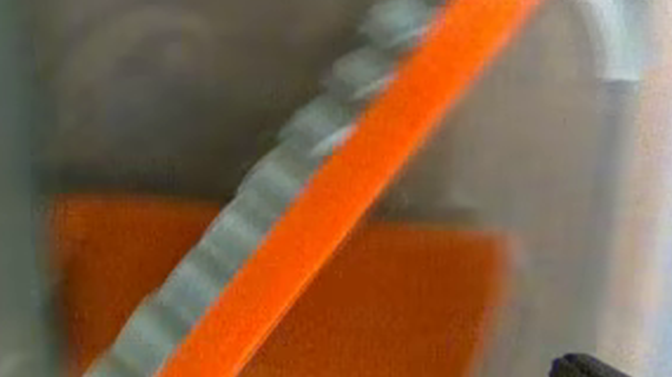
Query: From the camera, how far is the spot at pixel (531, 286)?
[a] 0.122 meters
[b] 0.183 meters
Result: b
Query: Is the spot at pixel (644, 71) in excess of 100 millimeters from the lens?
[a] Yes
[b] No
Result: a
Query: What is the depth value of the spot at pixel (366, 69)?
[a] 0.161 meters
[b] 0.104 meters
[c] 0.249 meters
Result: a
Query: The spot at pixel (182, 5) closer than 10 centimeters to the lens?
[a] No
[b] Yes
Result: a
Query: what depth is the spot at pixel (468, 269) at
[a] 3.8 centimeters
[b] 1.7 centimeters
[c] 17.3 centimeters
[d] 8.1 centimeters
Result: c
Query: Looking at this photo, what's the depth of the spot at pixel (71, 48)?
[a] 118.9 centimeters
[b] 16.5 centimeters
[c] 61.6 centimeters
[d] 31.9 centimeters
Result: b
